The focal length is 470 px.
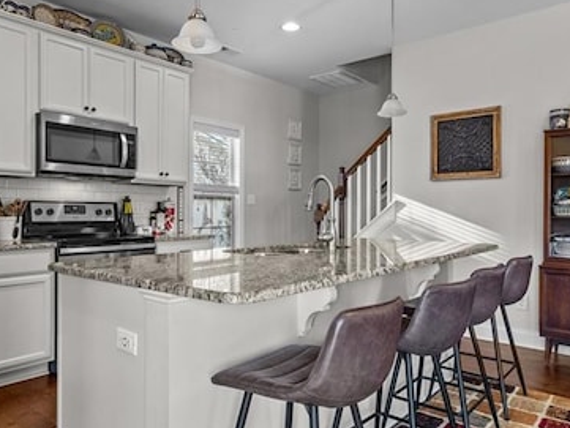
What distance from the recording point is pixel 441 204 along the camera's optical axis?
171 inches

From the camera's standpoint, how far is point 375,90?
19.2 feet

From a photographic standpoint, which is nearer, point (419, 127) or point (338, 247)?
point (338, 247)

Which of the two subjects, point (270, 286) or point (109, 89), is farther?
point (109, 89)

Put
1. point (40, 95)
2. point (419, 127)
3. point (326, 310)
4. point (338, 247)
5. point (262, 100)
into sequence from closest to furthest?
point (326, 310) → point (338, 247) → point (40, 95) → point (419, 127) → point (262, 100)

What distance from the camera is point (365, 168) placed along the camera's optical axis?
496 cm

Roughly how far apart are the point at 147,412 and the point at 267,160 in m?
4.53

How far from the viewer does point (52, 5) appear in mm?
3682

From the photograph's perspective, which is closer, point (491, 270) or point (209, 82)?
point (491, 270)

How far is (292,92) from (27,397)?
450cm

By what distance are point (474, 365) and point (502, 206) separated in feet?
4.60

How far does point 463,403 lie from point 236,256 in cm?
117

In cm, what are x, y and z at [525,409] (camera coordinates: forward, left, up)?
(263, -134, -109)

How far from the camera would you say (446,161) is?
4.30 metres

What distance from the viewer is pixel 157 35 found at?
4.38 m

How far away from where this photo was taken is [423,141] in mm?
4478

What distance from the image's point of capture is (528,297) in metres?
3.91

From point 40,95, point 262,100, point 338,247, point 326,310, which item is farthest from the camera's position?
point 262,100

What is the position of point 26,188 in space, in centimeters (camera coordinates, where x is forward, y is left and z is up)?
(351, 194, 19)

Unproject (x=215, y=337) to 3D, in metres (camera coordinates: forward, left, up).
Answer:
(1.53, 0.23, -0.40)

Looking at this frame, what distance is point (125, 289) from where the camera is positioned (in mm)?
1514

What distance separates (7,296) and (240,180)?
9.59 feet

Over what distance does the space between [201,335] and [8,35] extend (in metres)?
2.76
